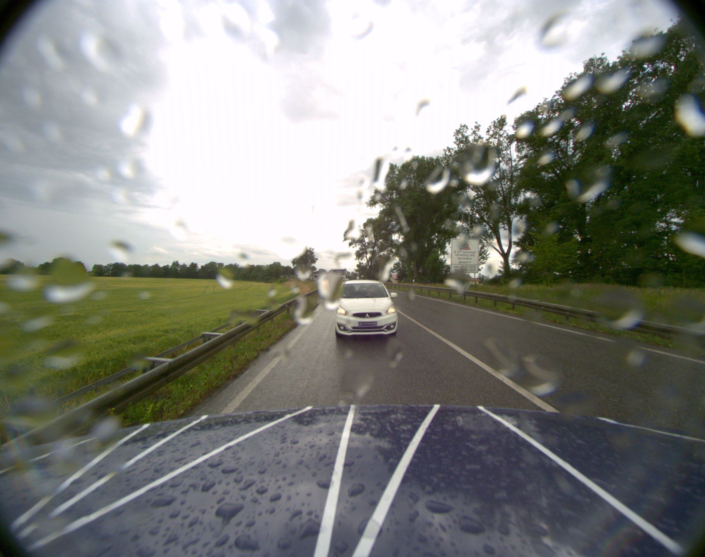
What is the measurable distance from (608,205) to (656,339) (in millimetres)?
34765

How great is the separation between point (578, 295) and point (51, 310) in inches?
1377

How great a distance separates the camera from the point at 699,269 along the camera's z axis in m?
22.0

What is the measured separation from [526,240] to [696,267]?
25074mm

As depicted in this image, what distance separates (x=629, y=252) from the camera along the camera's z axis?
25.3 metres

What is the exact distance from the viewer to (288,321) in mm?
9011

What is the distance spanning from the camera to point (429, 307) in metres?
13.2

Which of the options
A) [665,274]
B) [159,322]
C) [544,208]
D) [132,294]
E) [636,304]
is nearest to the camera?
[636,304]

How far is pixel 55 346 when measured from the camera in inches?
355

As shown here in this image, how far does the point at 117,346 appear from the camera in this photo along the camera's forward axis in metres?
8.80

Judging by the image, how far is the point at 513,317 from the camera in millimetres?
9590

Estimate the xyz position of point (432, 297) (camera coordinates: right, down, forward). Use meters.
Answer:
(6.03, 1.24, 19.06)

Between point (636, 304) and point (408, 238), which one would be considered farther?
point (408, 238)

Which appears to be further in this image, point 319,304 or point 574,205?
point 574,205

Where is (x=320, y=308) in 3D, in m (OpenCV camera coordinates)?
(-1.87, 1.54, 13.92)

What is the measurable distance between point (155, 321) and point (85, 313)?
6.79 meters

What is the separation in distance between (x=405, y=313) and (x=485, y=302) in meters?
6.29

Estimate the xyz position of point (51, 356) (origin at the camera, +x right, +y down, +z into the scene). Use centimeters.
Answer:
(-905, 226, 741)

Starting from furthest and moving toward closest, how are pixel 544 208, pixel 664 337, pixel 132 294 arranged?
pixel 544 208 > pixel 132 294 > pixel 664 337

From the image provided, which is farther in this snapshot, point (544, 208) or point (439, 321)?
point (544, 208)

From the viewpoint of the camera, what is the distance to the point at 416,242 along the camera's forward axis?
176 feet

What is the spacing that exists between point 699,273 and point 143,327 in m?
42.6

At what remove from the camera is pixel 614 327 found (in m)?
6.34
